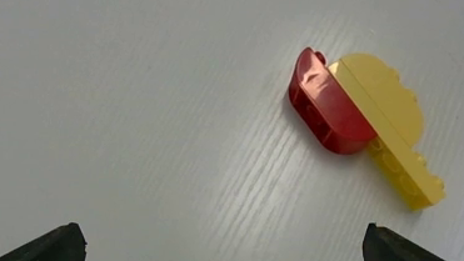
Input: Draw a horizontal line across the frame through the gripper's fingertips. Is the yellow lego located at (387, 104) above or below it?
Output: above
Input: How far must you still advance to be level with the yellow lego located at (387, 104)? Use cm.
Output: approx. 12.1 centimeters
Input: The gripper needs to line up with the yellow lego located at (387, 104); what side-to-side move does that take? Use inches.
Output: right by 3.4 inches
